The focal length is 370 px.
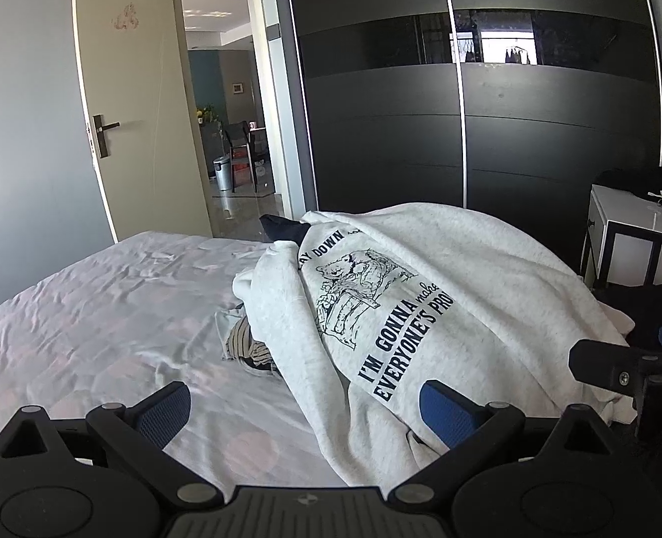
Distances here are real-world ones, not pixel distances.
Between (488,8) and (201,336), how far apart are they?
1652 millimetres

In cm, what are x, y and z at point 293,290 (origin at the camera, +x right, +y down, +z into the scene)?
(-4.9, 2.8, 48.8)

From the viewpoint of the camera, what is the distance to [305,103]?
6.279 feet

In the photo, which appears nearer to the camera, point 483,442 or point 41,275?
point 483,442

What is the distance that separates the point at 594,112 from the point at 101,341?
1823mm

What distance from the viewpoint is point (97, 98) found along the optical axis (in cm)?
167.1

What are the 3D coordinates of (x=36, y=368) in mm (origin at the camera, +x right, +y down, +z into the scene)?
(-620, 199, 576)

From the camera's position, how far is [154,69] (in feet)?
6.464

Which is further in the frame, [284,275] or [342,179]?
[342,179]

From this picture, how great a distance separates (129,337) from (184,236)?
0.674 m

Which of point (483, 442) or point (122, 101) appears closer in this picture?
point (483, 442)

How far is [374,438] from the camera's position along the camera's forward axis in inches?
15.58

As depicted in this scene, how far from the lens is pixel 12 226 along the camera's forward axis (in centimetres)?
144.1

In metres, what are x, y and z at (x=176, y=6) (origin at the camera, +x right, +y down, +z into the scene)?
(-1.049, -1.914, 1.984)

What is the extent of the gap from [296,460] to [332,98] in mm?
1812

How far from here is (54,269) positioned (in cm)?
168.3

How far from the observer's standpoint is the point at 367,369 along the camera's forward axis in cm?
41.4

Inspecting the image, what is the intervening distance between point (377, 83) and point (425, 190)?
580 mm

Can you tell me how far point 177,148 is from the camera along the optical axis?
226.6 cm

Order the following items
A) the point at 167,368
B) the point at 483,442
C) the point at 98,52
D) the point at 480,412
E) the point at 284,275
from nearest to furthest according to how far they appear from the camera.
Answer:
the point at 483,442, the point at 480,412, the point at 284,275, the point at 167,368, the point at 98,52

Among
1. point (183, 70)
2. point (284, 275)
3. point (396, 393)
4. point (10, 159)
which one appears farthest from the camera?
point (183, 70)

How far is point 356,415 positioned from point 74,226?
206.7 centimetres

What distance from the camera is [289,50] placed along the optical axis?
5.803ft
